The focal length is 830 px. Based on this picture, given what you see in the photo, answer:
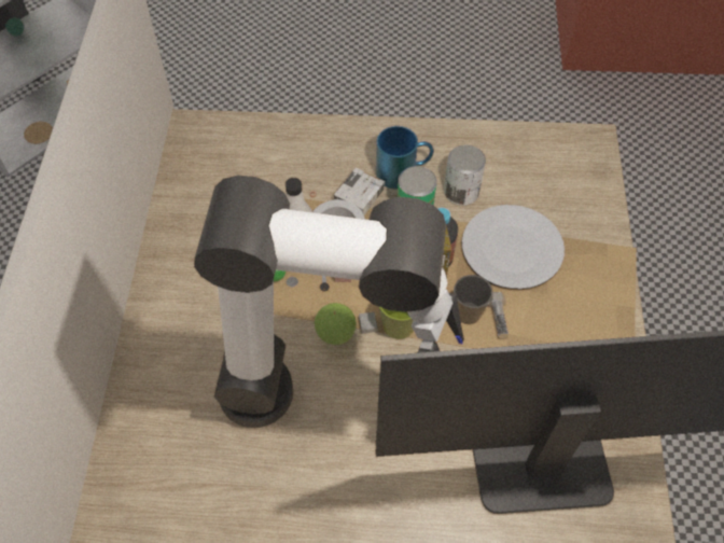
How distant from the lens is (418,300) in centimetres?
107.3

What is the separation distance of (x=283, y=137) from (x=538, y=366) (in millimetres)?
922

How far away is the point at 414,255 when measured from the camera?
1.032 metres

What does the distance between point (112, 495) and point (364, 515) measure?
427mm

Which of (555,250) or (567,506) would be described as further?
(555,250)

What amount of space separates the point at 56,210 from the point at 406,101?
1882mm

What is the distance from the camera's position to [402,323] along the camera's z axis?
1.476 m

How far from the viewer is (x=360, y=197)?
5.547 feet

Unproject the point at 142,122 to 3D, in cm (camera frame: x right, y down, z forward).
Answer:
(-43.7, -29.8, 163.6)

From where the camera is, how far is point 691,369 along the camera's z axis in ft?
3.757

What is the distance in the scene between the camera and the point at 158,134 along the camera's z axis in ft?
5.765

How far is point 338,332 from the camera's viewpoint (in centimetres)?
149.0

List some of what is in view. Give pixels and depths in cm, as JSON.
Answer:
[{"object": "plate", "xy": [513, 246], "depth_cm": 165.8}, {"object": "block", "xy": [367, 322], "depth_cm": 154.9}, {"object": "can", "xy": [464, 175], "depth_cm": 163.0}, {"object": "monitor", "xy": [568, 403], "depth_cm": 118.4}]

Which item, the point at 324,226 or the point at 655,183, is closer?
the point at 324,226

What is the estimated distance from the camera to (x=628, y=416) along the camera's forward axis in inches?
50.22

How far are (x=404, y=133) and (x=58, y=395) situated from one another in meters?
0.855

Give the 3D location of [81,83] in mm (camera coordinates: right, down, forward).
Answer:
(-445, -298, 1296)
